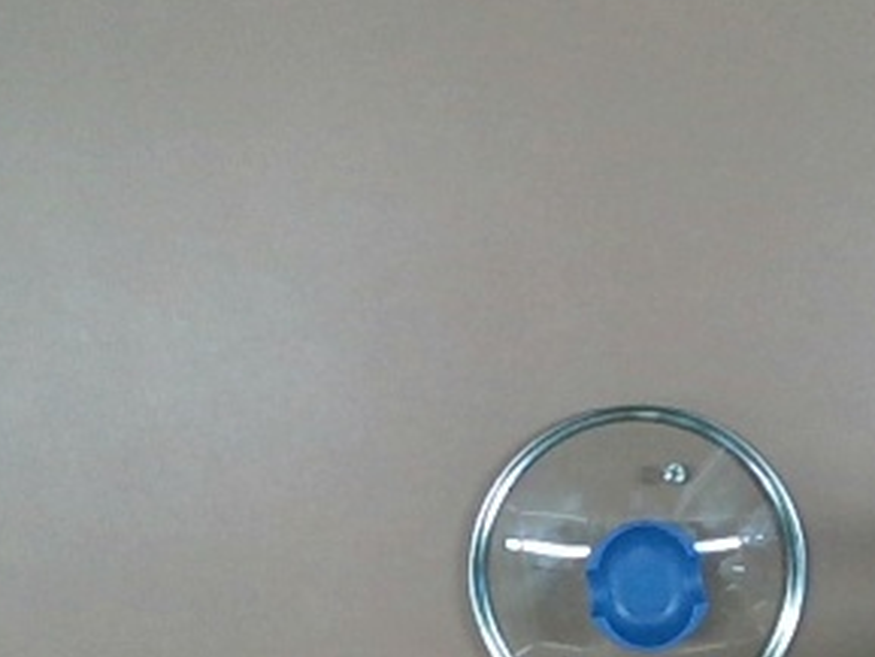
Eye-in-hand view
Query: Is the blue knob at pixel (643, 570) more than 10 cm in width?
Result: no
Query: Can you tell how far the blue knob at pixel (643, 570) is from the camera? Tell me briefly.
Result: The camera is separated from the blue knob at pixel (643, 570) by 56.1 cm.
